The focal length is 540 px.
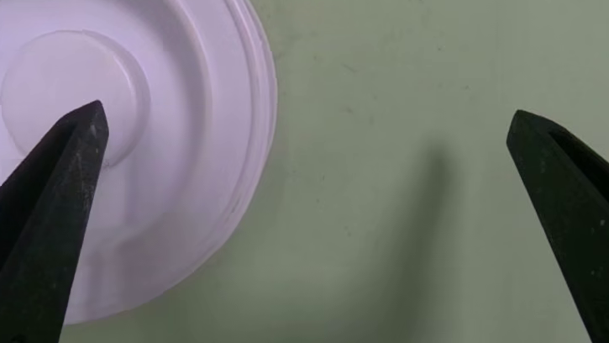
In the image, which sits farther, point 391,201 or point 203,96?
point 391,201

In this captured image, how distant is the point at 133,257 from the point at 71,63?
52 mm

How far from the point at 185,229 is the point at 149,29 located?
0.053m

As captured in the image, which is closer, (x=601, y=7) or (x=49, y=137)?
(x=49, y=137)

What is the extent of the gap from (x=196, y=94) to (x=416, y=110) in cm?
6.5

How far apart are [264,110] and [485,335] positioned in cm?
10.0

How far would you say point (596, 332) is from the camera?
97 mm

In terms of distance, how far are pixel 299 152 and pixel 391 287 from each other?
0.050m

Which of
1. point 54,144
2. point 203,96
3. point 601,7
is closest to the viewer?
point 54,144

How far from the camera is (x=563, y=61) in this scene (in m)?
0.155

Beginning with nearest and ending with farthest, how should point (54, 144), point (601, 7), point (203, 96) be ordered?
point (54, 144) → point (203, 96) → point (601, 7)

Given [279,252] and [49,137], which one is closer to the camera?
[49,137]

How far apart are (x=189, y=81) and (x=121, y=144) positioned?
25 mm

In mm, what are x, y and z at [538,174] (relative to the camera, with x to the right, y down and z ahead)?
(48, 0, 114)

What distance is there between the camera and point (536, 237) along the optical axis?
16.4 cm

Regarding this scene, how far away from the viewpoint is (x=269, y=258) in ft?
0.548

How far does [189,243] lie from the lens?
132 millimetres

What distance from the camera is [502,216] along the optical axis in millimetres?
164

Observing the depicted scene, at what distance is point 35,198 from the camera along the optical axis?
0.291ft

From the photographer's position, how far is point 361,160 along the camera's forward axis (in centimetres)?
16.1

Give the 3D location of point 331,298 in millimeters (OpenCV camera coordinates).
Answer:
(8, 39, 169)

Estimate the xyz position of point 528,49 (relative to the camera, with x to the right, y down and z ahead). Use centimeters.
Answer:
(6.3, -3.5, 15.5)

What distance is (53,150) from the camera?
9.8cm
